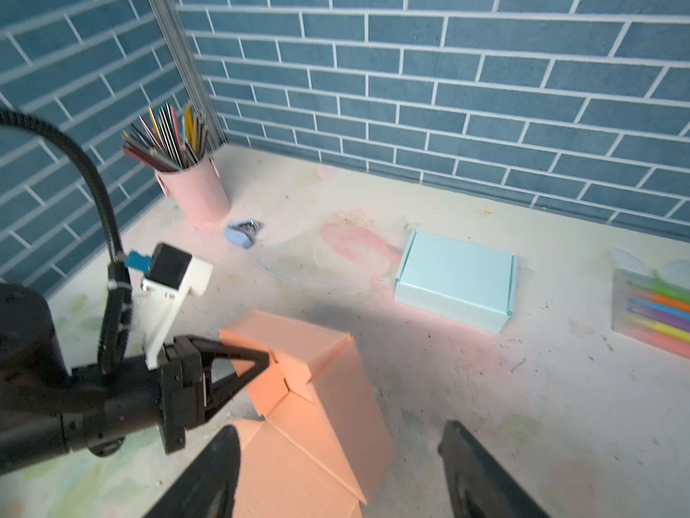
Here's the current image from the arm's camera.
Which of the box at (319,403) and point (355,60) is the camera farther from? point (355,60)
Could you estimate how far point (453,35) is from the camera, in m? 0.461
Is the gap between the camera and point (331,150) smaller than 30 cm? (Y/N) N
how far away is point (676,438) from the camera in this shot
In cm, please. 32.0
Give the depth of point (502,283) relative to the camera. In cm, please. 40.6
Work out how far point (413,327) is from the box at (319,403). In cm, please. 27.3
